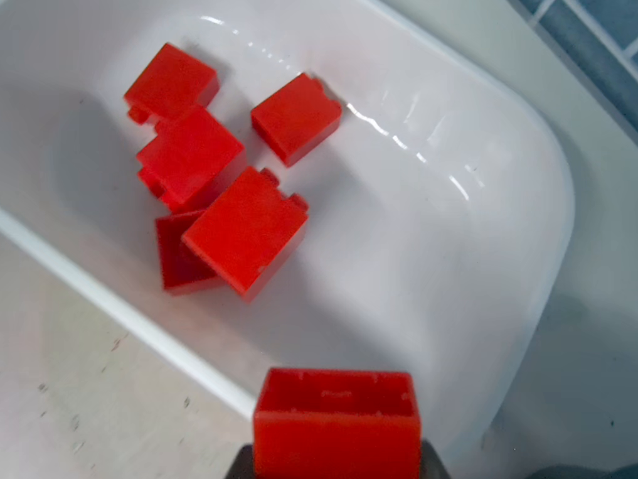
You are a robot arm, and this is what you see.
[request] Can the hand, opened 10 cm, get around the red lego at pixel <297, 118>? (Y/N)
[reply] Y
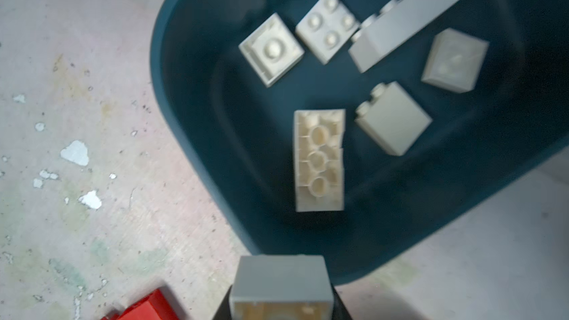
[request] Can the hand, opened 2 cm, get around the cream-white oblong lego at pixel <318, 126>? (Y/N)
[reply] N
